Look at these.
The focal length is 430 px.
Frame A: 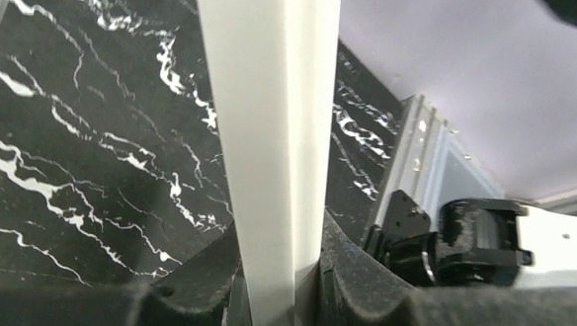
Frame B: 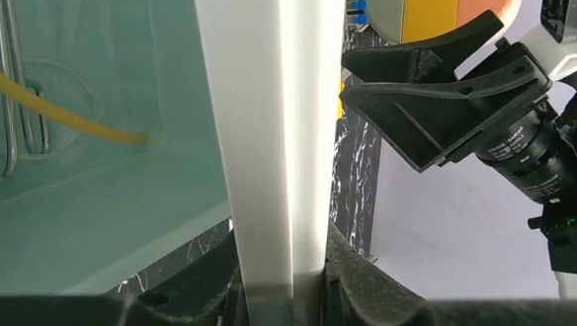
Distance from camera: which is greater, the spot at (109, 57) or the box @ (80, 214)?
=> the spot at (109, 57)
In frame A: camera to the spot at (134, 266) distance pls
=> approximately 31.8 centimeters
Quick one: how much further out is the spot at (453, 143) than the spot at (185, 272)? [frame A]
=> approximately 58.7 centimeters
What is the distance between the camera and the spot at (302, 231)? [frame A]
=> approximately 7.9 centimeters
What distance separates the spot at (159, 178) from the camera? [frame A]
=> approximately 35.5 centimeters
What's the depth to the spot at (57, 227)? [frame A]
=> approximately 29.6 centimeters
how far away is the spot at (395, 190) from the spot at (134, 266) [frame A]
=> approximately 33.9 centimeters
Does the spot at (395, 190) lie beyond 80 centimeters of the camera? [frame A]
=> no
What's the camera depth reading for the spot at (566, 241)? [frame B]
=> approximately 34.4 centimeters
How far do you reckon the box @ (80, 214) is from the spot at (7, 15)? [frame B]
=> approximately 14.1 centimeters
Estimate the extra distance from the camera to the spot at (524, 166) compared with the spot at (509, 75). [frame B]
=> approximately 6.2 centimeters
